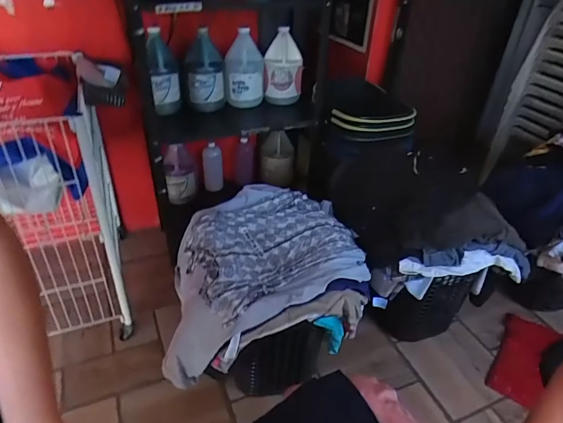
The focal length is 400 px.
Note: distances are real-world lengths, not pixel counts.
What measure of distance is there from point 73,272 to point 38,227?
18.1 centimetres

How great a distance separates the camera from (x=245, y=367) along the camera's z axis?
1.205m

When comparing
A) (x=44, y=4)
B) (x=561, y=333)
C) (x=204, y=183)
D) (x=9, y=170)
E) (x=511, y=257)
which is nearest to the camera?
(x=9, y=170)

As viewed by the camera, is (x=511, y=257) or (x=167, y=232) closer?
(x=511, y=257)

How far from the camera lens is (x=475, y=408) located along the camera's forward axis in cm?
122.1

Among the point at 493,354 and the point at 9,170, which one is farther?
the point at 493,354

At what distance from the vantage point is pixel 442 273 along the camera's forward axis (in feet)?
3.627

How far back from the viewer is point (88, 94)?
1.167 meters

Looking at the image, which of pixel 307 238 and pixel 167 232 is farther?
pixel 167 232

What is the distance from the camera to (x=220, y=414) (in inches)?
46.45

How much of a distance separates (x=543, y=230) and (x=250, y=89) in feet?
3.543

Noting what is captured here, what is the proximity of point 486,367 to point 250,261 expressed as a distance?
918 millimetres

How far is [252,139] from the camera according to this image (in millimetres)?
1619

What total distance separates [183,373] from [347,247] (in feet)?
1.732

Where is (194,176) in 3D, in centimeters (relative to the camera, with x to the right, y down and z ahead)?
(-35.9, -14.6, 166.9)

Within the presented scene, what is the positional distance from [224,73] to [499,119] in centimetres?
132.9

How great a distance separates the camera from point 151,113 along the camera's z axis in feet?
4.194

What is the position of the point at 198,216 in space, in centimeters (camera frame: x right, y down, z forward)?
(-26.4, 1.5, 127.9)

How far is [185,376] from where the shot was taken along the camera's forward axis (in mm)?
950

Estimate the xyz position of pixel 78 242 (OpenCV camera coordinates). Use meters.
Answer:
(-0.573, 0.087, 1.137)

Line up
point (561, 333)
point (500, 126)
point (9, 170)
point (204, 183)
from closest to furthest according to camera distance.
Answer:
point (9, 170)
point (561, 333)
point (204, 183)
point (500, 126)

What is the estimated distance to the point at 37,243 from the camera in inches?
42.61

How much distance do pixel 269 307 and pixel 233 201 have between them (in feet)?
1.460
